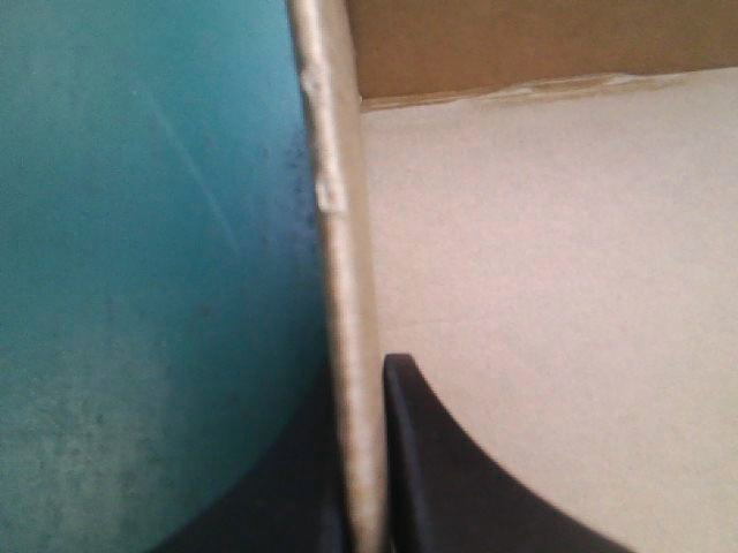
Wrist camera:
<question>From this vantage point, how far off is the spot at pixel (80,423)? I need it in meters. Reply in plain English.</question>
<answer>The camera depth at the spot at pixel (80,423) is 0.165 metres.</answer>
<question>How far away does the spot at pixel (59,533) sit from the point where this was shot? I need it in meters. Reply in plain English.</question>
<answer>The distance between the lens and the spot at pixel (59,533) is 0.163 metres.</answer>
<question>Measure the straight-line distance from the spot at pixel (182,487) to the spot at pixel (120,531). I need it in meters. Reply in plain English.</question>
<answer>The Euclidean distance from the spot at pixel (182,487) to the spot at pixel (120,531) measures 0.021 metres.</answer>
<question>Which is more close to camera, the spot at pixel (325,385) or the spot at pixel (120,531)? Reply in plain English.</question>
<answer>Of the spot at pixel (325,385) and the spot at pixel (120,531), the one in front from the camera's view is the spot at pixel (325,385).</answer>
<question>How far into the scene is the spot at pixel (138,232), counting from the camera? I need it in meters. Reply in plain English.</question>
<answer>The spot at pixel (138,232) has a depth from the camera of 0.169 metres.</answer>
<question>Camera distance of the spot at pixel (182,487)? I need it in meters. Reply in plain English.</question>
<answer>Seen from the camera, the spot at pixel (182,487) lies at a depth of 0.164 metres.</answer>
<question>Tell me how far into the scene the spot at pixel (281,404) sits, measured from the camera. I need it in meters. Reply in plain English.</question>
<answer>Looking through the camera, the spot at pixel (281,404) is about 0.166 metres away.</answer>
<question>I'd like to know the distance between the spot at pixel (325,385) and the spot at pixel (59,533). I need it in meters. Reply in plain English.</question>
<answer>Going straight from the spot at pixel (325,385) to the spot at pixel (59,533) covers 0.114 metres.</answer>
